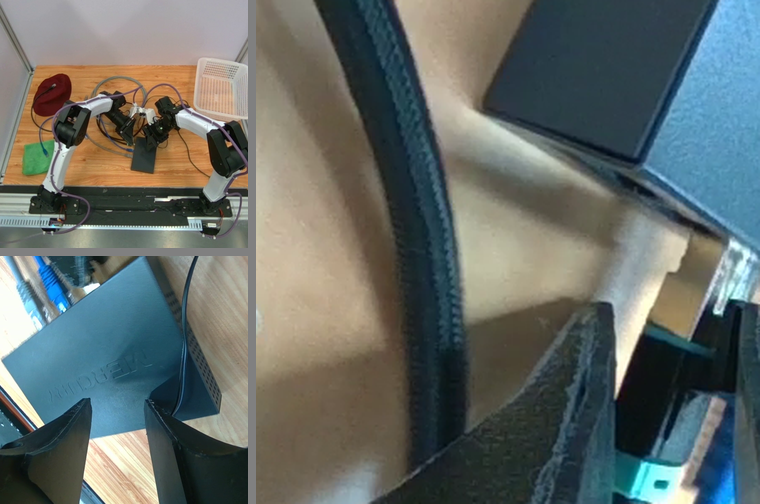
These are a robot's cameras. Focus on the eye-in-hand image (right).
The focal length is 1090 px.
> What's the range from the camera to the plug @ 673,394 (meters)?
roughly 0.137 meters
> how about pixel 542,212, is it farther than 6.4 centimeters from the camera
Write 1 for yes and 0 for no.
1
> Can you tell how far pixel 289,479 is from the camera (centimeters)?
roughly 12.6 centimeters
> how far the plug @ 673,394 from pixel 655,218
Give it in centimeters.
roughly 2.9 centimeters
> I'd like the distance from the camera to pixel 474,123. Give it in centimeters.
roughly 12.7 centimeters
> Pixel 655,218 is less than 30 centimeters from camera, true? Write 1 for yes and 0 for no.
1
